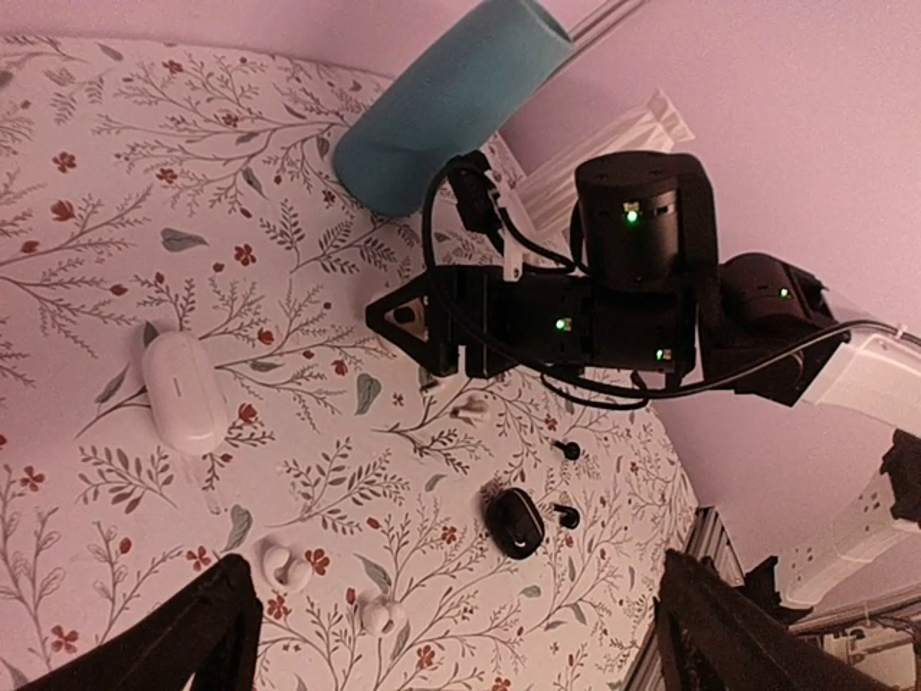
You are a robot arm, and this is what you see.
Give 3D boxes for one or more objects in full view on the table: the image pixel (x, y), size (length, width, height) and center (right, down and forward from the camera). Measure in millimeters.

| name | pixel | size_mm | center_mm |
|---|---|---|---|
| black computer mouse | [513, 520] | [52, 33, 24] | [39, 136, 354] |

